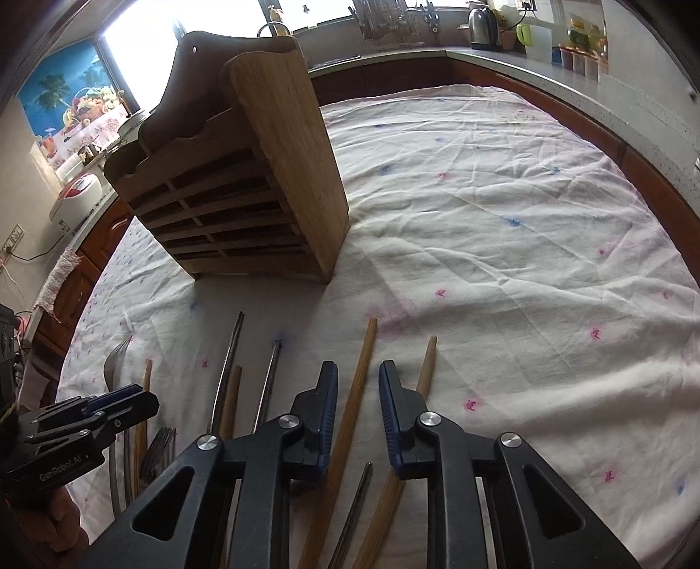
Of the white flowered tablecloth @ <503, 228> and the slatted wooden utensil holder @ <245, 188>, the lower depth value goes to the slatted wooden utensil holder.
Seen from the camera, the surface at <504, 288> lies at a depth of 0.127 meters.
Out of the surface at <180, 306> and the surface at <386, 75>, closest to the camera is the surface at <180, 306>.
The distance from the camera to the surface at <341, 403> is 0.118 meters.
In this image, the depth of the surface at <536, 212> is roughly 0.150 meters.
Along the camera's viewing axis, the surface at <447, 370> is 0.113 meters out.
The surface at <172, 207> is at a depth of 0.131 meters.
